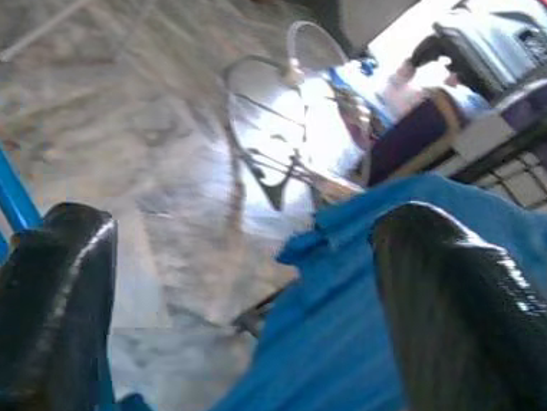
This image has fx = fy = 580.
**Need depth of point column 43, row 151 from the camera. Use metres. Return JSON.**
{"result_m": 1.234}

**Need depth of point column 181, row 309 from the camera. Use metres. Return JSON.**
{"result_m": 1.283}

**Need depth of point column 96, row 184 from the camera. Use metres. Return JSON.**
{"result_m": 1.298}

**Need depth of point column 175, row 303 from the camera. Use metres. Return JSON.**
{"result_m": 1.279}

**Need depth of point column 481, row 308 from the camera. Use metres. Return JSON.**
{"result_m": 0.073}

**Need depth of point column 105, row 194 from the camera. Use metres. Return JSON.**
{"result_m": 1.300}

